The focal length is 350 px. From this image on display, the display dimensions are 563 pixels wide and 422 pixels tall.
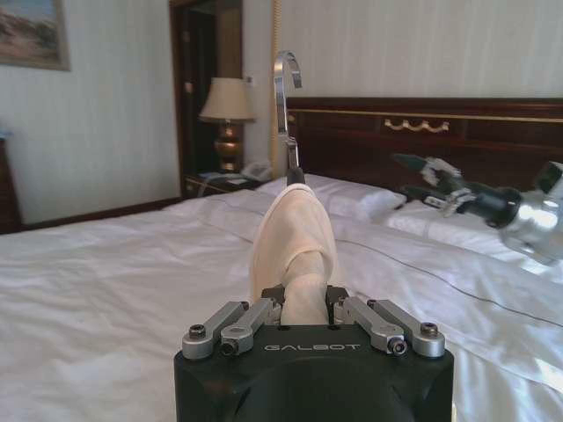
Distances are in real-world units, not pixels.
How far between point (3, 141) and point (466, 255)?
9.741 feet

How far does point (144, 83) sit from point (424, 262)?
3.384 meters

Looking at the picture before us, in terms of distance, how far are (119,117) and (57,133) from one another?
56.9 cm

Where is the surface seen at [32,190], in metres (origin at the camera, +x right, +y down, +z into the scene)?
(-2.221, -0.222, 3.032)

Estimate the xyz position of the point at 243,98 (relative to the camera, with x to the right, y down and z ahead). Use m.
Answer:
(-0.307, -0.898, 2.642)

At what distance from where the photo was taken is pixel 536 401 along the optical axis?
25.54 inches

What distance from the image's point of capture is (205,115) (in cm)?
268.9

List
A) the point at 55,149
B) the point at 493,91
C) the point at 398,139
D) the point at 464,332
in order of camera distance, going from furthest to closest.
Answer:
the point at 55,149 → the point at 398,139 → the point at 493,91 → the point at 464,332

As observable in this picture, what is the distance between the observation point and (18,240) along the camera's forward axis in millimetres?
1344

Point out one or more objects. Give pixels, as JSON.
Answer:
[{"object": "clothes", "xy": [295, 229]}, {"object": "silver hook", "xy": [281, 78]}]

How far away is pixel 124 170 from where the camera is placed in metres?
3.567

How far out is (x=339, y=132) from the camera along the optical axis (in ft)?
7.438

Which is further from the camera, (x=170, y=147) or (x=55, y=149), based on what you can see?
(x=170, y=147)

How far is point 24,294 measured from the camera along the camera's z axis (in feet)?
3.223

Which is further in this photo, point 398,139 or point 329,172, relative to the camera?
point 329,172

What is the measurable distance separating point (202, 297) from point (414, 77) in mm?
1653

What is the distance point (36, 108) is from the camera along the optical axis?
9.591 feet

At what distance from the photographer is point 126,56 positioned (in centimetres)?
333.2
